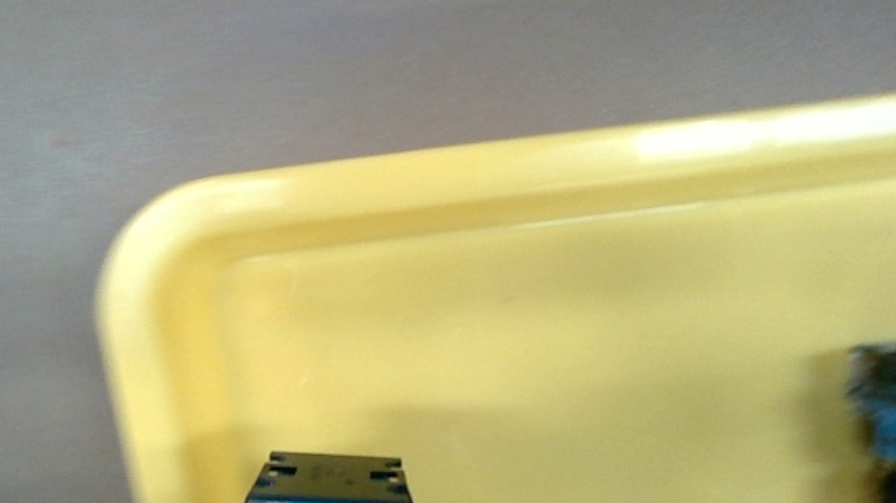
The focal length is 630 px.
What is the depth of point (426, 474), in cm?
21.1
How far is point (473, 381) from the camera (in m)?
0.206
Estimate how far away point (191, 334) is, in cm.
18.9
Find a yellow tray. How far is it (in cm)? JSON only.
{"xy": [593, 331], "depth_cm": 20.5}
